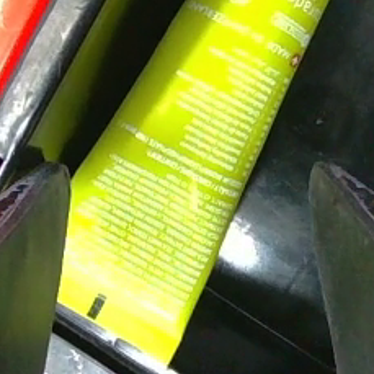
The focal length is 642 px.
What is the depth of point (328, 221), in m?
0.130
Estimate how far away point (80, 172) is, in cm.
16.1
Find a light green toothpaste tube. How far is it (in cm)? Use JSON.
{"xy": [224, 75], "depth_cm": 15.3}
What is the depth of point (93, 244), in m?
0.161
